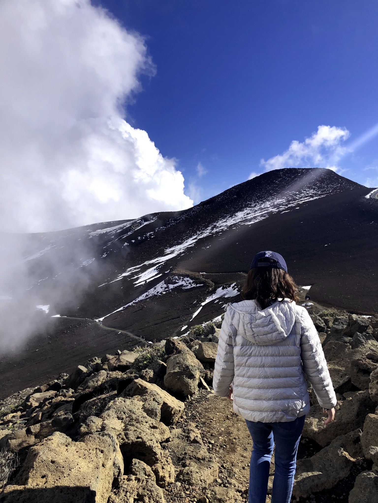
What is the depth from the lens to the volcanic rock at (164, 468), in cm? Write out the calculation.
Edge pixels: (161, 450), (172, 483)
True span parallel to the image plane ≈ 31.3 cm
Span in pixels = √((172 - 161)² + (483 - 450)²) = 35 px
Focal length ≈ 270 px
Distance from the camera = focal length × true span / span in pixels = 270 × 31.3 / 35 = 241.5 cm
